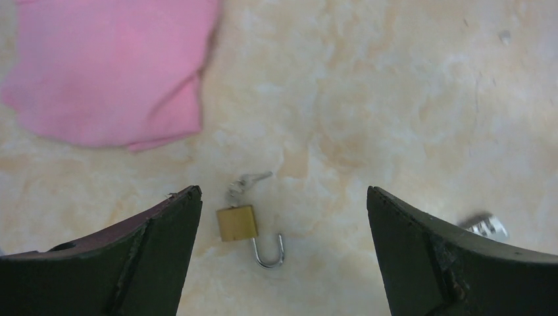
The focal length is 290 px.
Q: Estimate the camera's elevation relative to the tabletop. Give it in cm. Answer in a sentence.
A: The lens's height over the tabletop is 26.4 cm.
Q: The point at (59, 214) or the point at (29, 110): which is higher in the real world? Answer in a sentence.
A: The one that's higher is the point at (29, 110).
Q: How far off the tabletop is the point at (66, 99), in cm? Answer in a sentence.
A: The point at (66, 99) is 3.6 cm above the tabletop.
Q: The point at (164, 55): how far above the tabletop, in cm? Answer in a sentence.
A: The point at (164, 55) is 3.6 cm above the tabletop.
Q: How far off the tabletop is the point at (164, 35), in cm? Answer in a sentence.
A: The point at (164, 35) is 3.7 cm above the tabletop.
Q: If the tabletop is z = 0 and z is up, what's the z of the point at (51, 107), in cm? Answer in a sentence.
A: Measured up from the tabletop, the point at (51, 107) is at 3.6 cm.
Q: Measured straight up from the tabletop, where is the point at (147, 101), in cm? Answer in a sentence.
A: The point at (147, 101) is 3.4 cm above the tabletop.
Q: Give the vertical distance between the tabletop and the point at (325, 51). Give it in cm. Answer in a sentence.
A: The point at (325, 51) is 0.0 cm above the tabletop.
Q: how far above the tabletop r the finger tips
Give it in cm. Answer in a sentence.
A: The fingertips are 12.0 cm off the tabletop.
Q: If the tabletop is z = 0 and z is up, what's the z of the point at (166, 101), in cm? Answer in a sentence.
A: Measured up from the tabletop, the point at (166, 101) is at 3.0 cm.
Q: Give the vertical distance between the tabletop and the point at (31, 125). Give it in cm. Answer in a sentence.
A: The point at (31, 125) is 3.2 cm above the tabletop.
